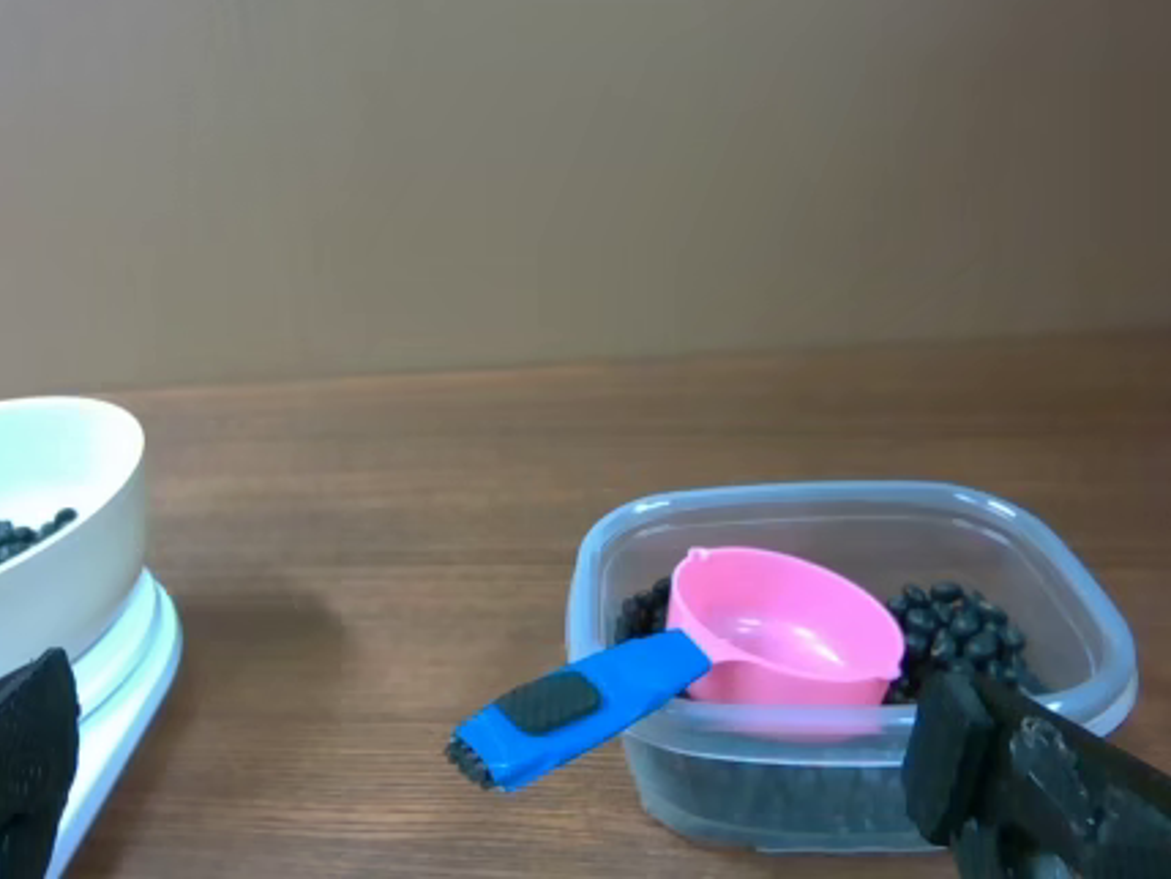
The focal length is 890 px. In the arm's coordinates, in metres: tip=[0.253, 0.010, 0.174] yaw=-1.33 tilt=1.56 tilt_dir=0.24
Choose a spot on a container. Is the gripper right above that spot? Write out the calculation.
Container: pixel (768, 779)
Where the gripper would land: below the image
Offset right in the image: about 0.059 m
Offset up in the image: about 0.107 m
Image right, in the arm's axes = (cos(yaw), sin(yaw)) = (cos(-1.33), sin(-1.33)) = (0.238, -0.971)
Image up, in the arm's axes = (-sin(yaw), cos(yaw)) = (0.971, 0.238)
Move = offset right * image right + offset up * image up = 0.059 * (0.238, -0.971) + 0.107 * (0.971, 0.238) = (0.118, -0.032) m
Goal = tip + move = (0.253, 0.010) + (0.118, -0.032) = (0.371, -0.022) m
Length of the move = sqrt(0.118^2 + (-0.032)^2) = 0.122 m
Lined up (within 0.02 m)? 0.122 >= 0.02, so no
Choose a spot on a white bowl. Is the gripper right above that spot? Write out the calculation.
White bowl: pixel (15, 459)
Where the gripper would land: below the image
Offset right in the image: about -0.247 m
Offset up in the image: about 0.289 m
Image right, in the arm's axes = (cos(yaw), sin(yaw)) = (cos(-1.33), sin(-1.33)) = (0.238, -0.971)
Image up, in the arm's axes = (-sin(yaw), cos(yaw)) = (0.971, 0.238)
Move = offset right * image right + offset up * image up = -0.247 * (0.238, -0.971) + 0.289 * (0.971, 0.238) = (0.222, 0.309) m
Goal = tip + move = (0.253, 0.010) + (0.222, 0.309) = (0.475, 0.319) m
Length of the move = sqrt(0.222^2 + 0.309^2) = 0.380 m
Lined up (within 0.02 m)? 0.380 >= 0.02, so no
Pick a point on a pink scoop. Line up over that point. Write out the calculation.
Pink scoop: pixel (792, 629)
Where the gripper would land: below the image
Offset right in the image: about 0.084 m
Offset up in the image: about 0.171 m
Image right, in the arm's axes = (cos(yaw), sin(yaw)) = (cos(-1.33), sin(-1.33)) = (0.238, -0.971)
Image up, in the arm's axes = (-sin(yaw), cos(yaw)) = (0.971, 0.238)
Move = offset right * image right + offset up * image up = 0.084 * (0.238, -0.971) + 0.171 * (0.971, 0.238) = (0.186, -0.041) m
Goal = tip + move = (0.253, 0.010) + (0.186, -0.041) = (0.439, -0.031) m
Length of the move = sqrt(0.186^2 + (-0.041)^2) = 0.190 m
Already lined up (within 0.02 m)? 0.190 >= 0.02, so no
